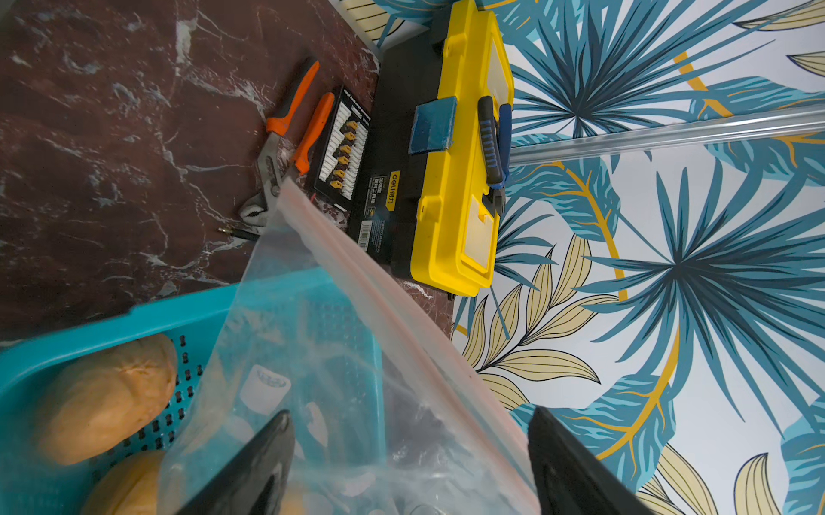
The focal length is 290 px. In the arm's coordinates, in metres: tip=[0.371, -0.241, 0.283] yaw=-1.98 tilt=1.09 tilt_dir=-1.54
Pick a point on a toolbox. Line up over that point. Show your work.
Toolbox: at (428, 199)
Going straight down, the gripper lands at: (120, 312)
Offset right in the picture ≈ 0.229 m
Offset up in the picture ≈ 0.094 m
Picture right, in the arm's axes = (cos(yaw), sin(yaw)) = (cos(-1.98), sin(-1.98)) = (-0.398, -0.917)
Picture up, in the arm's axes = (-sin(yaw), cos(yaw)) = (0.917, -0.398)
Move = offset right × picture right + offset up × picture up = 0.229 × (-0.398, -0.917) + 0.094 × (0.917, -0.398) = (-0.005, -0.247) m
New position = tip + move = (0.371, -0.241) + (-0.005, -0.247) = (0.366, -0.488) m
Length of the move = √((-0.005)² + (-0.247)²) = 0.247 m
Lined up to begin with (within 0.02 m)? 0.247 ≥ 0.02, so no
